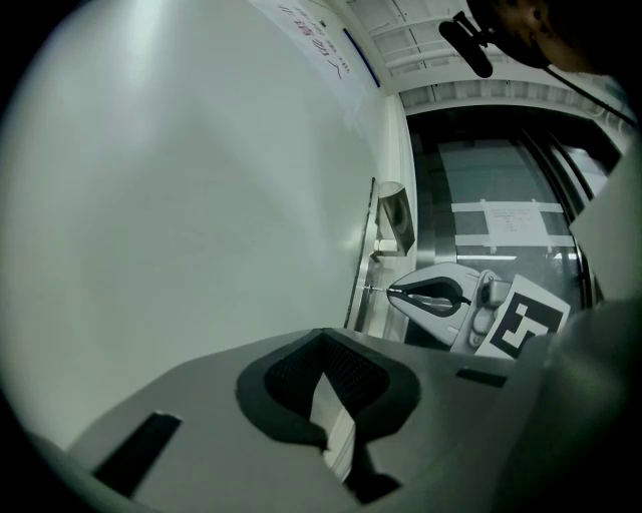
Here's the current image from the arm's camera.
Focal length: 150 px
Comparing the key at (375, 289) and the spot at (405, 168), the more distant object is the spot at (405, 168).
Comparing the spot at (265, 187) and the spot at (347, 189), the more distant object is the spot at (347, 189).
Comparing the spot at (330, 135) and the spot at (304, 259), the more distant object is the spot at (330, 135).
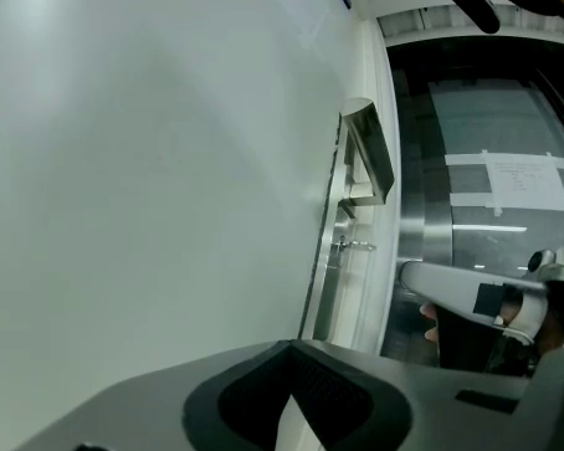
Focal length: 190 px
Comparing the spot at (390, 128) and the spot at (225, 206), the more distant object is the spot at (390, 128).
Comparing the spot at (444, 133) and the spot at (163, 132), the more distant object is the spot at (444, 133).
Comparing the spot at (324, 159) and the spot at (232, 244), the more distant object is the spot at (324, 159).
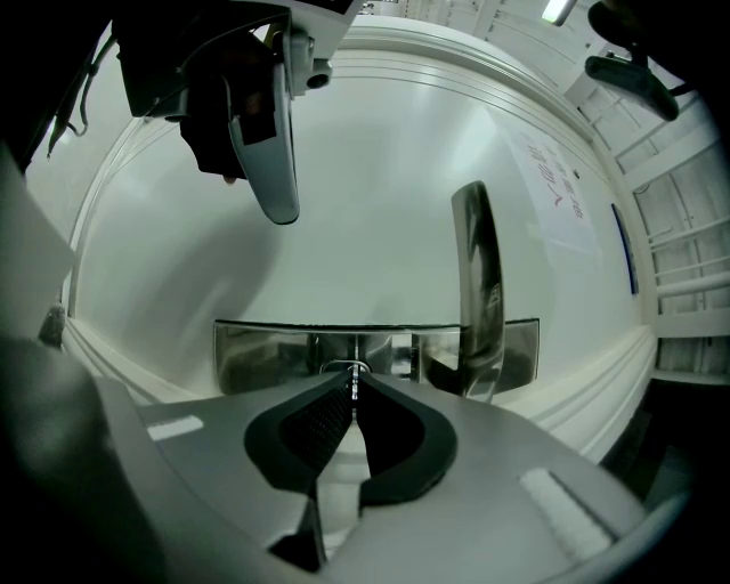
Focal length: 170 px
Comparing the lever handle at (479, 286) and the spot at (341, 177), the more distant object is the spot at (341, 177).
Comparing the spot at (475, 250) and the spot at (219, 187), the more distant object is the spot at (219, 187).
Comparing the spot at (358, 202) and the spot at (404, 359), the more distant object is the spot at (358, 202).
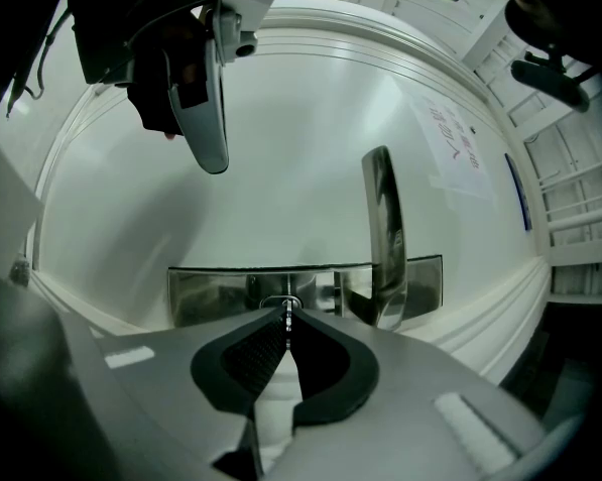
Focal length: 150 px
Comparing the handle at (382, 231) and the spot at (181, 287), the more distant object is the spot at (181, 287).
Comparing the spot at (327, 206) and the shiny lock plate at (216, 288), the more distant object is the spot at (327, 206).
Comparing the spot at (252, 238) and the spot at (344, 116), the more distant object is the spot at (344, 116).
